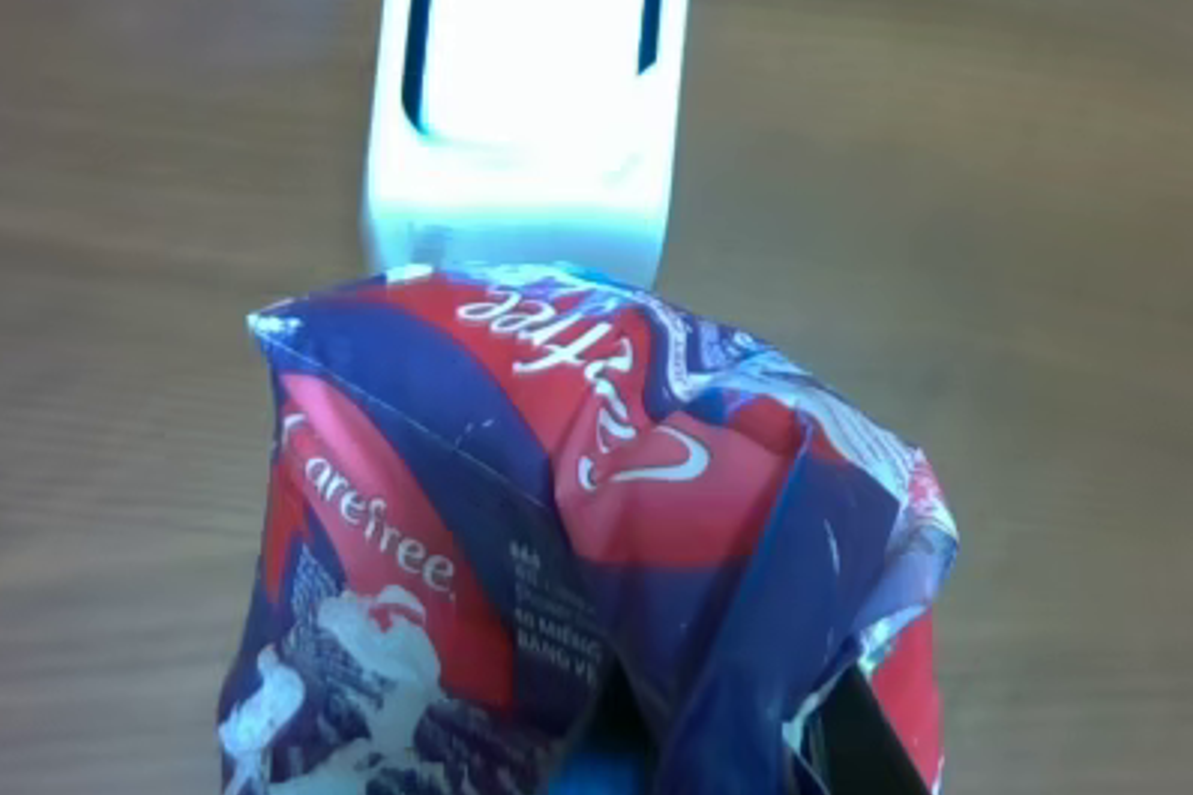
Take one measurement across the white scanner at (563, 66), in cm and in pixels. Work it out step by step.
Physical size ~ 8.9 cm
Edges: (379, 49), (680, 78)
Size in pixels = sqrt((680 - 379)**2 + (78 - 49)**2) = 302 px
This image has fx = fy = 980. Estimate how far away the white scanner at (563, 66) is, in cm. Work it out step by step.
Depth = focal length * physical size / size in pixels = 980 * 8.9 / 302 = 28.9 cm
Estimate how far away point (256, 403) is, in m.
0.306
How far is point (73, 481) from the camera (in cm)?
28.6
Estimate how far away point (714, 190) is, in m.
0.375
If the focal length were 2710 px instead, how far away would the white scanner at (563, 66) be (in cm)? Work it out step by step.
Depth = focal length * physical size / size in pixels = 2710 * 8.9 / 302 = 79.9 cm
